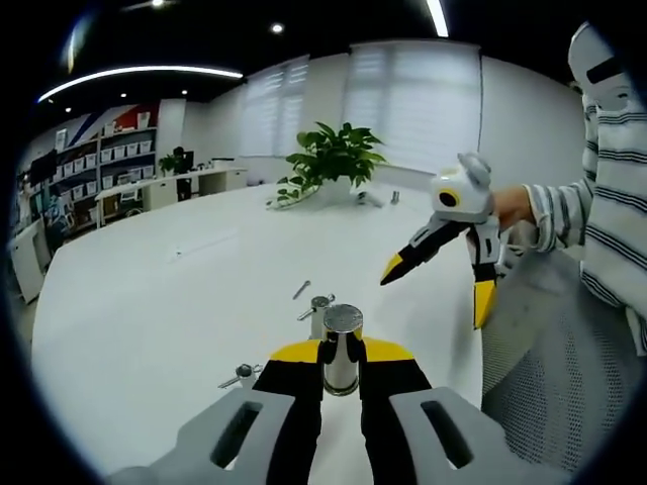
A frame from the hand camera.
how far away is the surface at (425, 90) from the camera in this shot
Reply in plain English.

The scene depth at the surface at (425, 90) is 185 cm.

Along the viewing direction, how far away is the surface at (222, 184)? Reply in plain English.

Looking through the camera, the surface at (222, 184) is about 277 cm away.

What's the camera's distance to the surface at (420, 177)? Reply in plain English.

Measured from the camera, the surface at (420, 177) is 223 cm away.

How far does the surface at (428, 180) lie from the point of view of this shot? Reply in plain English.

The camera is separated from the surface at (428, 180) by 219 cm.

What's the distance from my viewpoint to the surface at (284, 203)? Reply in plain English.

The range from the camera to the surface at (284, 203) is 83 cm.

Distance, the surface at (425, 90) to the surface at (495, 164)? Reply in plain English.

The real-world distance between the surface at (425, 90) and the surface at (495, 164) is approximately 117 cm.

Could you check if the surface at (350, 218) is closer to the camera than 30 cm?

Nope.

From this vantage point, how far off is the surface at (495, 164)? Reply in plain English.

In camera coordinates, the surface at (495, 164) has a depth of 175 cm.

